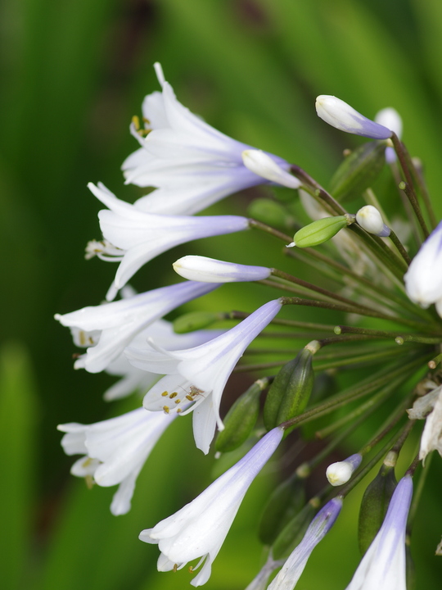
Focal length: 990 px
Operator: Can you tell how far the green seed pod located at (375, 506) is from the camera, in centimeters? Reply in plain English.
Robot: Roughly 26.5 centimetres from the viewpoint.
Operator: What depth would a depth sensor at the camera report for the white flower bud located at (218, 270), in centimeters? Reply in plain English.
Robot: Approximately 26.2 centimetres.
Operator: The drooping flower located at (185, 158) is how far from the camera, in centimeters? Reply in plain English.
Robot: 29.9 centimetres, roughly.
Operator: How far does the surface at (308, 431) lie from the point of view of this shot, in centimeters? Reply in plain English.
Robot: Looks like 30.7 centimetres.
